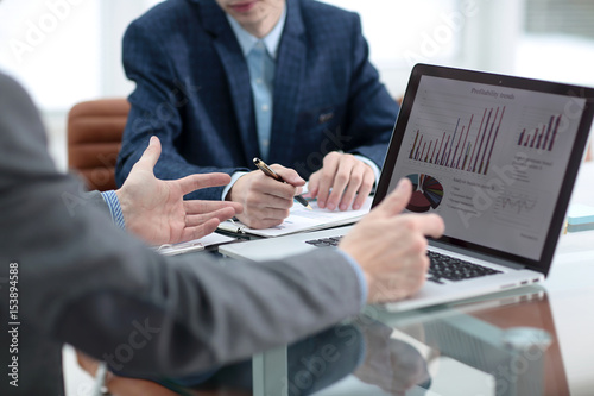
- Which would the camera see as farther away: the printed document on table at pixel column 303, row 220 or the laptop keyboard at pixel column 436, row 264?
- It's the printed document on table.
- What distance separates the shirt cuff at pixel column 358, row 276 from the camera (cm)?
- Its depth is about 119.6 cm.
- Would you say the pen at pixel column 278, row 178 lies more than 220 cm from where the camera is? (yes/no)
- No
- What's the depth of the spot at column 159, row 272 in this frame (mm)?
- 1091 mm from the camera.
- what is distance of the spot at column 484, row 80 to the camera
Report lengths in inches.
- Maybe 58.4 in.
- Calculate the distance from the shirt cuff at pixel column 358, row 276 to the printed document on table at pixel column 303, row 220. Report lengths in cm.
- I get 47.5 cm.
